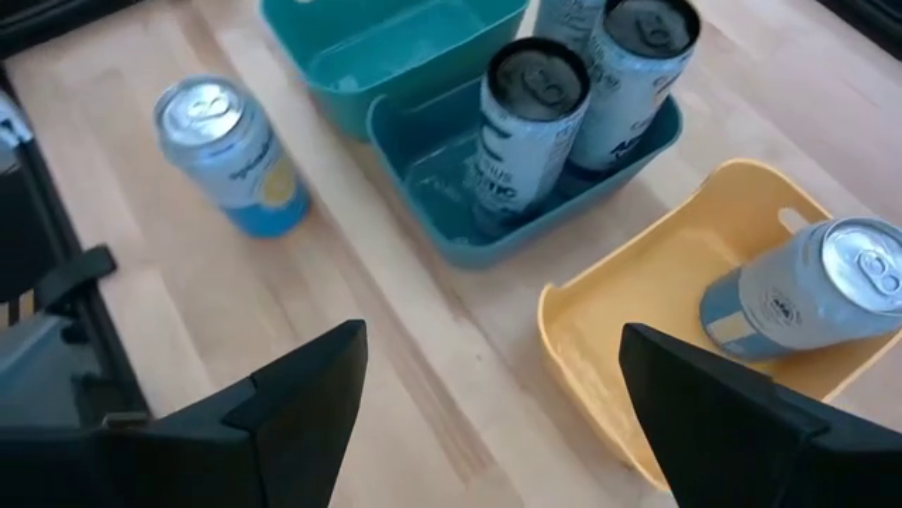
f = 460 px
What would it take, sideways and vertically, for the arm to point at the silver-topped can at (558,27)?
right: 6 centimetres, then up: 9 centimetres

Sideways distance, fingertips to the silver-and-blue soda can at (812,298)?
right: 18 centimetres

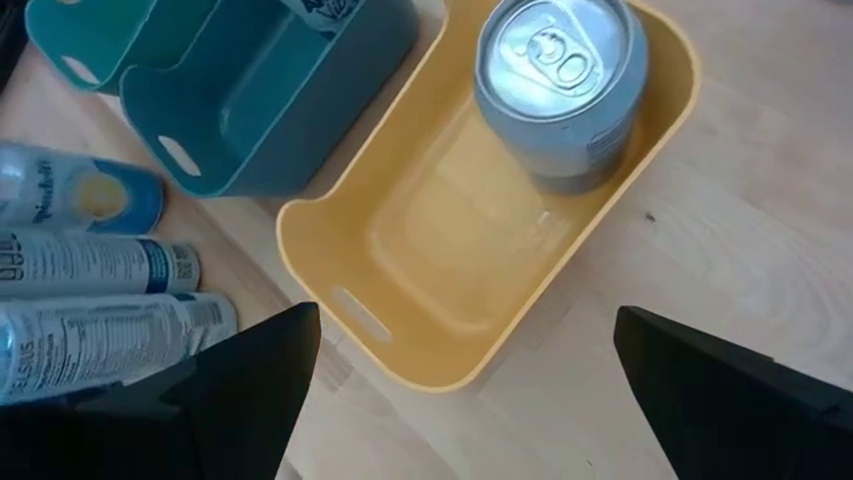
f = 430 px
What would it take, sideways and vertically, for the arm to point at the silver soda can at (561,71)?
right: 4 centimetres, then up: 6 centimetres

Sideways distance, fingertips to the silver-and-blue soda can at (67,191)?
left: 28 centimetres

